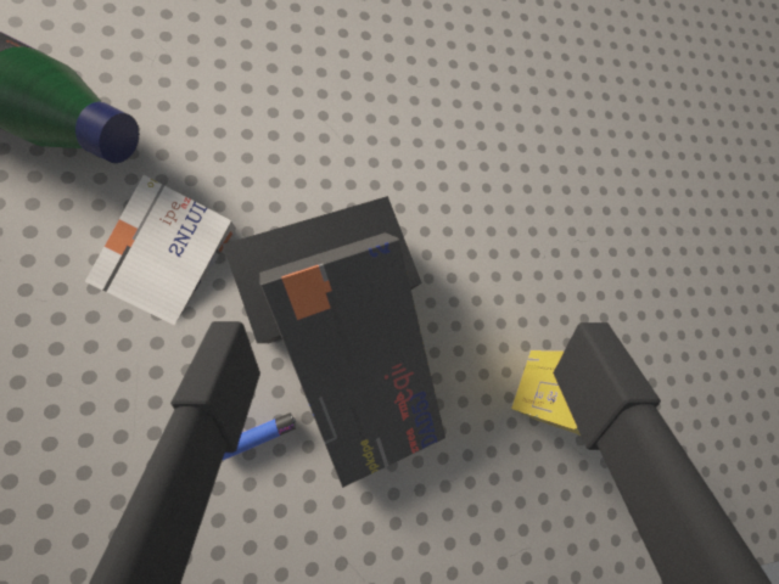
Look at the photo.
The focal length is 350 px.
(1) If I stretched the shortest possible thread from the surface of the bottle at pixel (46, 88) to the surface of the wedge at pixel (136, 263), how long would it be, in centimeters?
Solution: 1.5 cm
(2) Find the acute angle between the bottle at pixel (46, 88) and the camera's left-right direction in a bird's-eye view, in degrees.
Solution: 24°
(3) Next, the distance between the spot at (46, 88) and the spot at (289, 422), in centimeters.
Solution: 22.1 cm
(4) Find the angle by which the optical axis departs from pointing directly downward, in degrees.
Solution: 14°
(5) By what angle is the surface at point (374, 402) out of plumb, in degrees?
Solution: 63°
